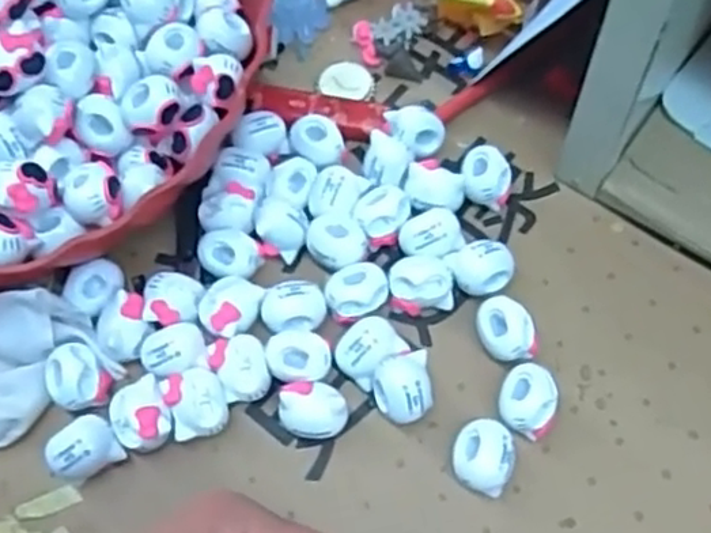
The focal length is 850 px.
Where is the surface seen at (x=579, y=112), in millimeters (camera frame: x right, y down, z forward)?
(90, -62, 342)

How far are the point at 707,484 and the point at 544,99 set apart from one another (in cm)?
18.8

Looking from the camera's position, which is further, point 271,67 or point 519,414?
point 271,67

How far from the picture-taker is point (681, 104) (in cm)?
37.0

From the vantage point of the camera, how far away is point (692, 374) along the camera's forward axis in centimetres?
33.6

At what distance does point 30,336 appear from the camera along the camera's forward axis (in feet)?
1.06

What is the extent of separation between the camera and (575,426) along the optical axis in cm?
32.6

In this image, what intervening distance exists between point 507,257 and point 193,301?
0.416 feet

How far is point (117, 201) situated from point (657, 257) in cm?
22.4

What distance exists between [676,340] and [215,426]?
186mm

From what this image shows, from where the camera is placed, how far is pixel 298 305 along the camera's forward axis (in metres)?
0.33

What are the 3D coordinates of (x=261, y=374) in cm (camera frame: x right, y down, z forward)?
(-3.5, 4.1, 32.1)

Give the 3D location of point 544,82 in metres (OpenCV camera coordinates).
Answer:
(0.088, -0.086, 0.396)

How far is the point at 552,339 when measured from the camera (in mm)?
343

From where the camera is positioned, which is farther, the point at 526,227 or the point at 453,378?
the point at 526,227

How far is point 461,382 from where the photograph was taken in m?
0.33

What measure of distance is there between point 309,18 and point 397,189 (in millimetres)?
114

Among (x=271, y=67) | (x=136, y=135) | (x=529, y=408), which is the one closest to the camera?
(x=529, y=408)

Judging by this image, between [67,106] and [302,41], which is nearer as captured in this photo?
[67,106]

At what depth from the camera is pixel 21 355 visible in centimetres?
32.6

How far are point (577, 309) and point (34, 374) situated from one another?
21.8 cm

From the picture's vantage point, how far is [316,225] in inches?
13.73

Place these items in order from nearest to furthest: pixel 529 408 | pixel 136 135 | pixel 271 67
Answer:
1. pixel 529 408
2. pixel 136 135
3. pixel 271 67
